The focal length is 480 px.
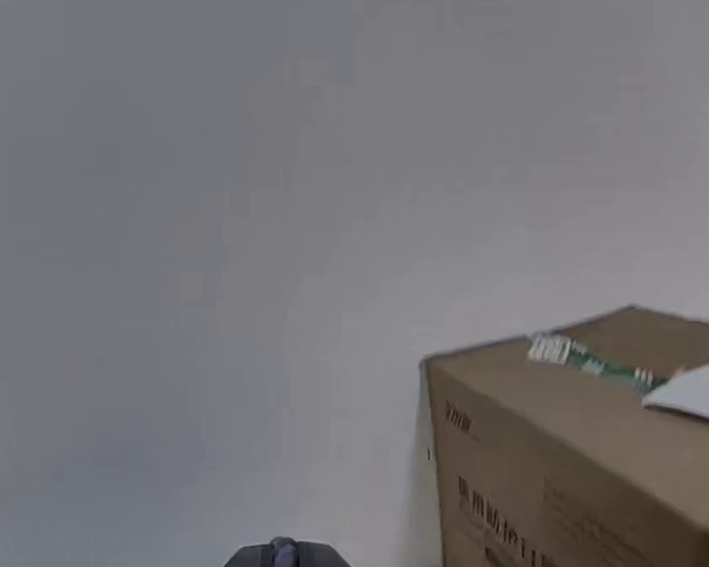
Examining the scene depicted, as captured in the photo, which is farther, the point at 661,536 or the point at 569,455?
the point at 569,455

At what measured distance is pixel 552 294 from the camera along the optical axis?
0.91 m

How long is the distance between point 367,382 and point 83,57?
2.366ft

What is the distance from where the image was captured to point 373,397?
81.9 centimetres

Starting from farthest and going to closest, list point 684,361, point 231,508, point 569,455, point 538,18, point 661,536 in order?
point 538,18
point 231,508
point 684,361
point 569,455
point 661,536

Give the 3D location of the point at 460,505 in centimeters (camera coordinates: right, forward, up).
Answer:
(20.3, 79.6, -39.4)

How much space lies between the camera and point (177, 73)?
0.68 metres

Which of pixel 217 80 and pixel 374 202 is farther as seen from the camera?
pixel 374 202

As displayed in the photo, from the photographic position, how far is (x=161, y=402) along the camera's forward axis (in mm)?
706

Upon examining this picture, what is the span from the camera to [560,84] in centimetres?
88.0

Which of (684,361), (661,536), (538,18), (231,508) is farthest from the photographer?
(538,18)

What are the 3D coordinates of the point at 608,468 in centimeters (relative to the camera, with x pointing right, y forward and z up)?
(27.2, 43.5, -18.1)

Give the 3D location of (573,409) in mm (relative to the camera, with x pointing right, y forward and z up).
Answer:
(297, 587, -156)

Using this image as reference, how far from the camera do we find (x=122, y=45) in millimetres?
652

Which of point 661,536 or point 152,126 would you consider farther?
point 152,126

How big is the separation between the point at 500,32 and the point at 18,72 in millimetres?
850

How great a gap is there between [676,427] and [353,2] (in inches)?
31.38

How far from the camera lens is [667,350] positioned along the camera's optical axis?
28.98 inches

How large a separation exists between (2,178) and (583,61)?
1110 millimetres

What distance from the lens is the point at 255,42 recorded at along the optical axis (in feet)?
2.35

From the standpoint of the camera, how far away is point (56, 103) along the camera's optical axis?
2.056 ft

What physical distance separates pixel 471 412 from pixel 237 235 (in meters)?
0.46

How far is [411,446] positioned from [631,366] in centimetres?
41.4
